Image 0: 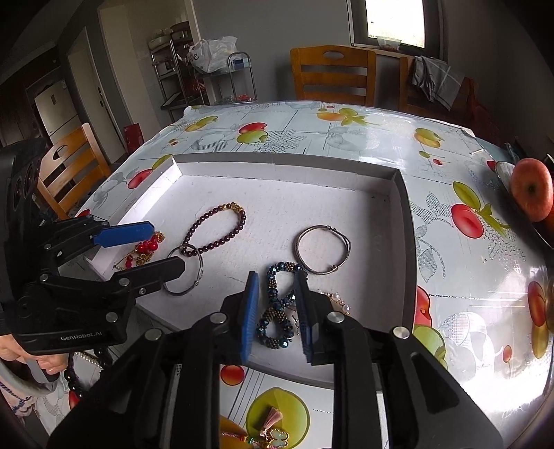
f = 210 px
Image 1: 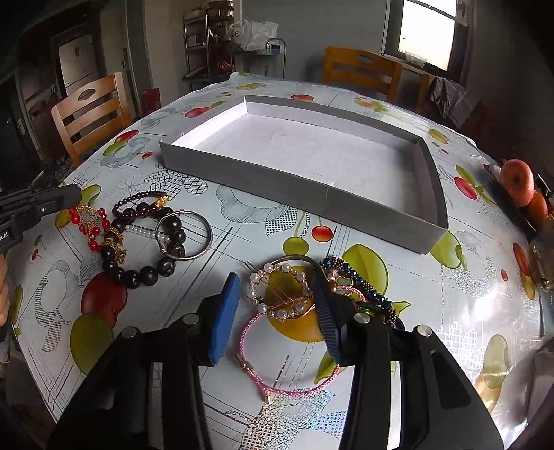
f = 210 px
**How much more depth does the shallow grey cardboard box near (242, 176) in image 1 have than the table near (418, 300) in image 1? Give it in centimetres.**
5.4

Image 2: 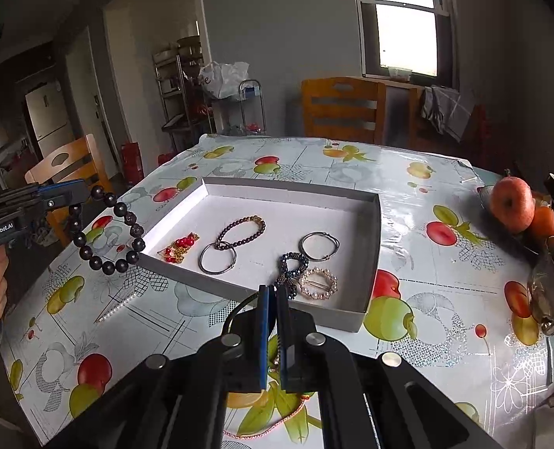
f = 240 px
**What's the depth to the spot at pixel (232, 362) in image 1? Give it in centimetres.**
10.7

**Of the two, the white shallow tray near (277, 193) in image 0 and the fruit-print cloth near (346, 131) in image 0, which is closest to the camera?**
white shallow tray

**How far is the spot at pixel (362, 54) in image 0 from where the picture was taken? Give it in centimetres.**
69.3

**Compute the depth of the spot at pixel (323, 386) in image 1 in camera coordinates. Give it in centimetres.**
9.6

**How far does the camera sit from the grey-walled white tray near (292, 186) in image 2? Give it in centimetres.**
35.7

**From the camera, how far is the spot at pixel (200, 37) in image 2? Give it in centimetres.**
117.7

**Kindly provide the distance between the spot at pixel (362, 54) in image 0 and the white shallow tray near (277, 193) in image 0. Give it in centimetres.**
99.8

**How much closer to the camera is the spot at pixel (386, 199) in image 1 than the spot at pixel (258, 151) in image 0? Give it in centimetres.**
11.6

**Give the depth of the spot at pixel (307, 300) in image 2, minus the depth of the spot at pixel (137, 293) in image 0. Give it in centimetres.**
12.5

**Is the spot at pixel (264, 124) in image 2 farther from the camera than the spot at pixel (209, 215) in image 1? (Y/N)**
Y

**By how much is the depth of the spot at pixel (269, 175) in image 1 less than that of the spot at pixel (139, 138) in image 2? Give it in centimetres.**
191.1

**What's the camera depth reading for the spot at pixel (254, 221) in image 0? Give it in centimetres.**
21.2

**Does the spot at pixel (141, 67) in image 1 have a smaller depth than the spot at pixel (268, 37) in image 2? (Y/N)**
N

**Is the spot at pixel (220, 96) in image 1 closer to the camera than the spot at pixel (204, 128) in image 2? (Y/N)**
Y

